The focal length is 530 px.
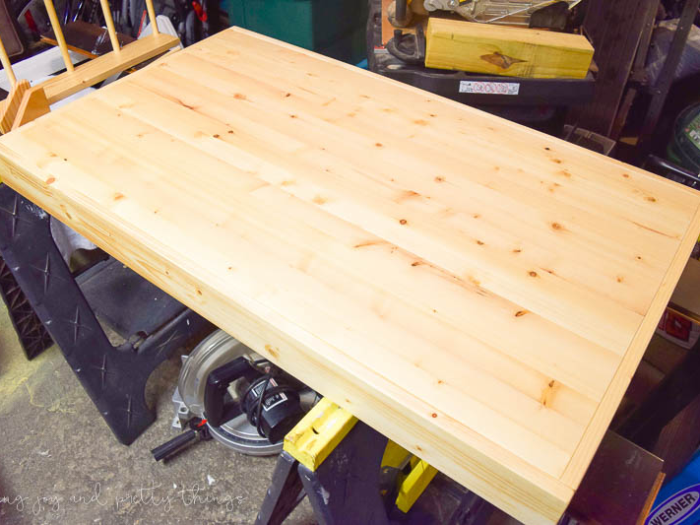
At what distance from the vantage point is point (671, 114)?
7.36 ft

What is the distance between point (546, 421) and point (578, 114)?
6.31ft

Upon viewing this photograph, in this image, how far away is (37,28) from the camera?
2.85 meters

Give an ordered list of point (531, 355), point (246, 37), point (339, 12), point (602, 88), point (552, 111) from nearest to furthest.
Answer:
point (531, 355) < point (246, 37) < point (552, 111) < point (602, 88) < point (339, 12)

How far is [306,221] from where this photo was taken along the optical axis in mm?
806

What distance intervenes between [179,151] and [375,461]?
0.60 meters

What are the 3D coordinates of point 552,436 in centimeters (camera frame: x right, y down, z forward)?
(22, 19, 58)

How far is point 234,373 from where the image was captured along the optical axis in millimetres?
1192

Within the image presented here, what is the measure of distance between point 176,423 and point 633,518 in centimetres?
112

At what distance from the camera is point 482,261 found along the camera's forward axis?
0.76m

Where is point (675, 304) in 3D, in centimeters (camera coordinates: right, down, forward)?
(58, 8, 96)

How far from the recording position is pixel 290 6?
2.33 m

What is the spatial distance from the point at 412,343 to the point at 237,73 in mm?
763

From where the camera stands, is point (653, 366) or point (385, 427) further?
point (653, 366)

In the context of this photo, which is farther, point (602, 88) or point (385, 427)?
point (602, 88)

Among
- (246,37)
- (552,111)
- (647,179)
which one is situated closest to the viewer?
(647,179)

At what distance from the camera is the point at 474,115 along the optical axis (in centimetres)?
105

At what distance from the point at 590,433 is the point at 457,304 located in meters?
0.21

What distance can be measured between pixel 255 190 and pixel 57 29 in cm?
65

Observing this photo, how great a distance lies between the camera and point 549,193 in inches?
34.5

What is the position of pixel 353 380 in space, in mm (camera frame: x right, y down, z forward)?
(5, 140, 631)

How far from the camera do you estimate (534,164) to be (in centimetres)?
94
